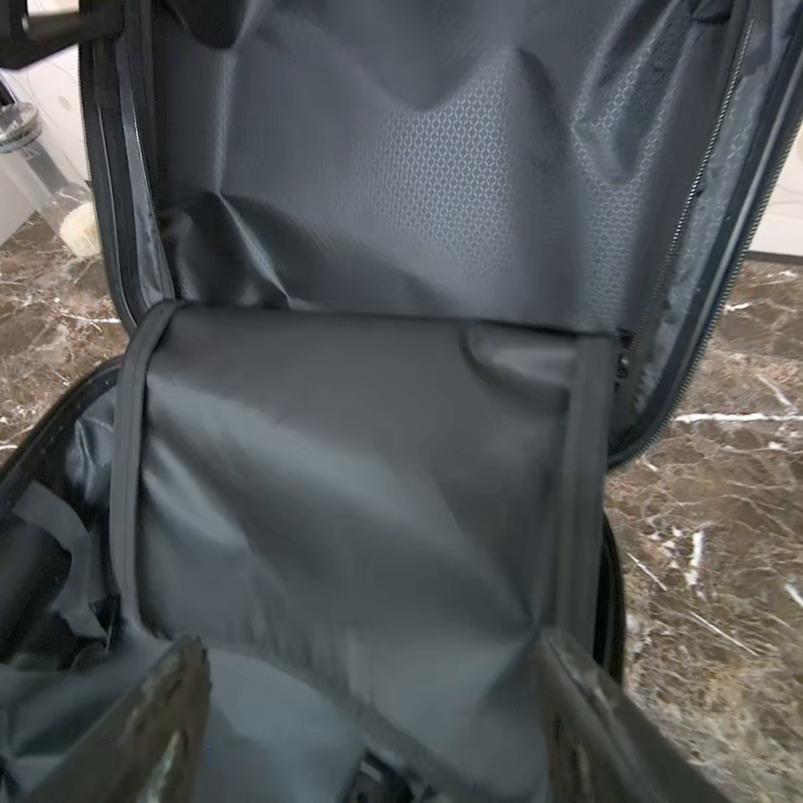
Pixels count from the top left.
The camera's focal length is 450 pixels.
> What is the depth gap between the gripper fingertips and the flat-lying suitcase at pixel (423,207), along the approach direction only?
~0.173 metres
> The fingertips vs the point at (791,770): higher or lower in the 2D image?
higher
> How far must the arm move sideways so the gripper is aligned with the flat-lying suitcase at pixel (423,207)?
right by 0.024 metres
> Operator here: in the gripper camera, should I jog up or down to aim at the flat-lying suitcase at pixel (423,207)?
up
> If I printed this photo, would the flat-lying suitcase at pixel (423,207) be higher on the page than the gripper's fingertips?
yes
